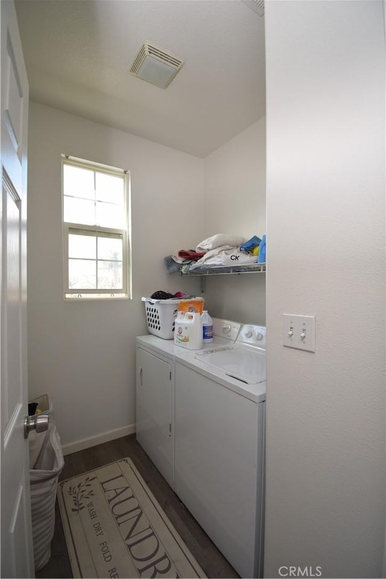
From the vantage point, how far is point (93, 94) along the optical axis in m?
1.76

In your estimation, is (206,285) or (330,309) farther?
(206,285)

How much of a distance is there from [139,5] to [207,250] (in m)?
1.43

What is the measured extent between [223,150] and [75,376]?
244 centimetres

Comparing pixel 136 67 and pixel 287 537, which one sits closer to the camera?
pixel 287 537

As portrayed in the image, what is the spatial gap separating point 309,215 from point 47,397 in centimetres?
199

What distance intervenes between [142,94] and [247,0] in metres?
0.84

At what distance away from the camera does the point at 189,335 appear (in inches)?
68.4

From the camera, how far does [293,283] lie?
93cm

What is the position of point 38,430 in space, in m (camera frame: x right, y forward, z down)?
(-0.48, 0.78, 0.44)

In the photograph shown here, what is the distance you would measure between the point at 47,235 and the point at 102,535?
1.93 meters

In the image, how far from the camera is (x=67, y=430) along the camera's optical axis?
1.99 metres

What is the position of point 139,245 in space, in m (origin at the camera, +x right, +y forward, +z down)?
(-0.49, 2.29, -0.41)

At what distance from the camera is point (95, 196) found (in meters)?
2.19

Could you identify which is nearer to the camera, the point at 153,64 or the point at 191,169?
the point at 153,64

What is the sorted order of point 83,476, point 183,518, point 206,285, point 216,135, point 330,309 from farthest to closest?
point 206,285, point 216,135, point 83,476, point 183,518, point 330,309

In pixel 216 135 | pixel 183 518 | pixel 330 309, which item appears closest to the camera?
pixel 330 309

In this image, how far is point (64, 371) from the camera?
6.46 ft

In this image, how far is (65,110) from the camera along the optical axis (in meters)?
1.92

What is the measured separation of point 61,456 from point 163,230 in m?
1.89

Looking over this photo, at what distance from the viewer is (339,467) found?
2.59 feet

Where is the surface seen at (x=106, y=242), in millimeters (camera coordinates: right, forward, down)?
(-771, 2225, -416)

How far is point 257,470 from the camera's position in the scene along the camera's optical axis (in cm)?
104
